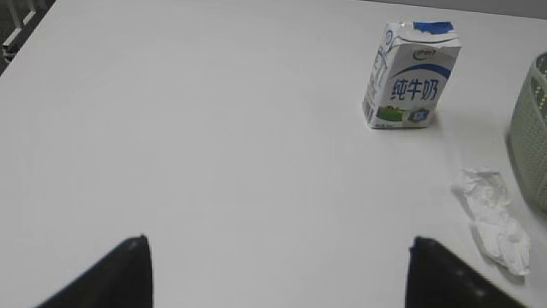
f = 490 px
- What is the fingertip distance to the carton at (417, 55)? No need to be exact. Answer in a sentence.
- The fingertips are 0.38 m from the carton.
